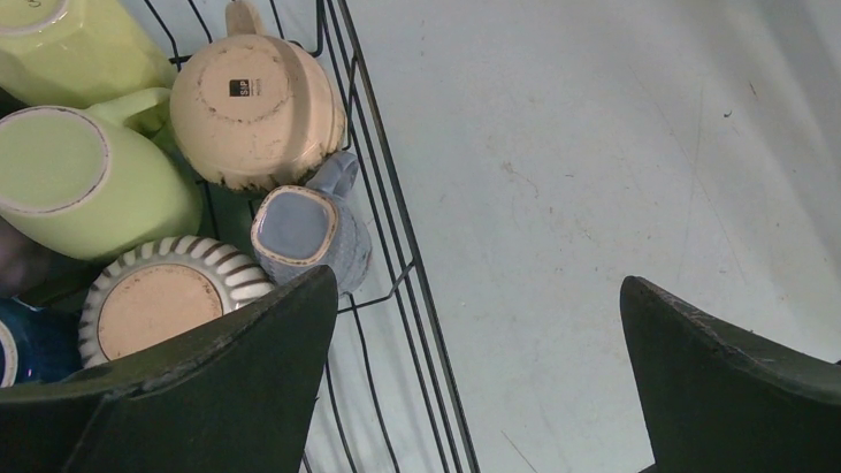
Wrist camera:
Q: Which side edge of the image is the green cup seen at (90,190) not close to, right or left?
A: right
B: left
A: A
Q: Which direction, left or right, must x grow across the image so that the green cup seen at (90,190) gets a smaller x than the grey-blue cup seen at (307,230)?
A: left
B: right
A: B
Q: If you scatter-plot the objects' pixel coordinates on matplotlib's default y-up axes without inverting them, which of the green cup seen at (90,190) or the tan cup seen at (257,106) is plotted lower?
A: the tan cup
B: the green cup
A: A
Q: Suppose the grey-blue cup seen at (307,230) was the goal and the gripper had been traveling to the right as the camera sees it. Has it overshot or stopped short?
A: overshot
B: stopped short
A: A
